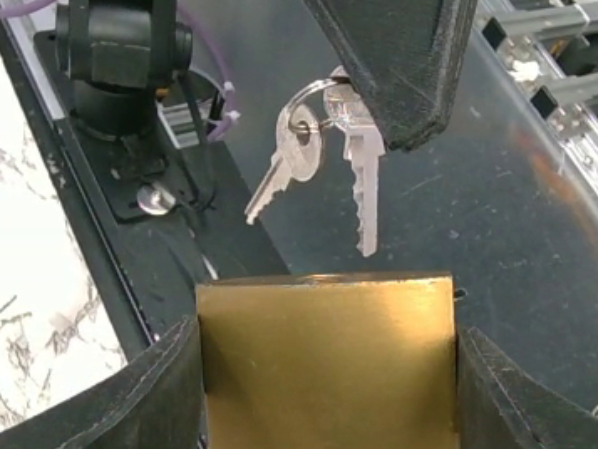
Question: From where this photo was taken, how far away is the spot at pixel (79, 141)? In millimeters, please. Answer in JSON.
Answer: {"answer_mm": 553}

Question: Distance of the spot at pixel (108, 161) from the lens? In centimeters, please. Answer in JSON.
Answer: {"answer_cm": 54.8}

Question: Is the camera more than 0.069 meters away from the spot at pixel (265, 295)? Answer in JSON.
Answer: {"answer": true}

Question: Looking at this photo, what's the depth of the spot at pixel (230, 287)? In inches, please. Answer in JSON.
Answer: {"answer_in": 5.6}

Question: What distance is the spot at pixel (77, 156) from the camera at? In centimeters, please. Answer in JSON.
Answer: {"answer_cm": 54.9}

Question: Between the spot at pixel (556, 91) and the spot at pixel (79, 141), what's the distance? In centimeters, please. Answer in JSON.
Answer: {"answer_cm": 52.1}

